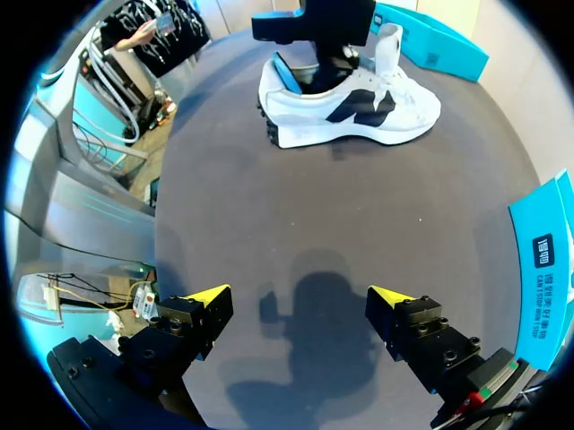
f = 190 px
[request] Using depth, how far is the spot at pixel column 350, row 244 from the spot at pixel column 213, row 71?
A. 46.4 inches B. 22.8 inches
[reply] B. 22.8 inches
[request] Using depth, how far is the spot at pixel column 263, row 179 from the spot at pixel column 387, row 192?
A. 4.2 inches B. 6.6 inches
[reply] B. 6.6 inches
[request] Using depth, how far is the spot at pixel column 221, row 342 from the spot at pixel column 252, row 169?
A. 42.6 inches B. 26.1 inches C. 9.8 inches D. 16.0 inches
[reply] C. 9.8 inches
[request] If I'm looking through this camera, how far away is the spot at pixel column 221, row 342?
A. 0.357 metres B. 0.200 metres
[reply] B. 0.200 metres
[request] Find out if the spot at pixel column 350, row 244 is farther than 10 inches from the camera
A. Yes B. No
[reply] B. No
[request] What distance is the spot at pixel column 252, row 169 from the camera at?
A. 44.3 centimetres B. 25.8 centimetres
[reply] B. 25.8 centimetres
